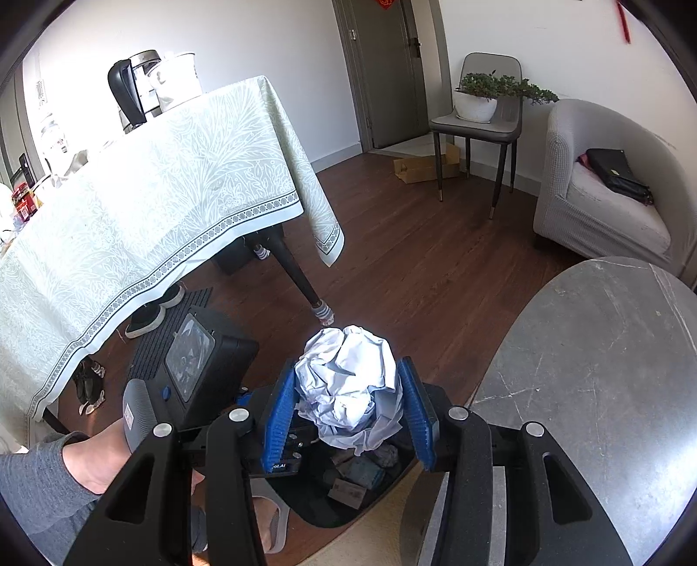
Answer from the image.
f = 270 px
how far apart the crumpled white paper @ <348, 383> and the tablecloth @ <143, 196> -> 17.1 in
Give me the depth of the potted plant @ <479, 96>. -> 32.2 in
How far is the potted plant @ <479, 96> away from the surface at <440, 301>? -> 36.4 in
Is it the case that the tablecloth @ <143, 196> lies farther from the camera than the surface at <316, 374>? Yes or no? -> yes
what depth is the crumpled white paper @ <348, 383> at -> 4.0 in
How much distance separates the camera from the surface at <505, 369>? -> 5.6 in
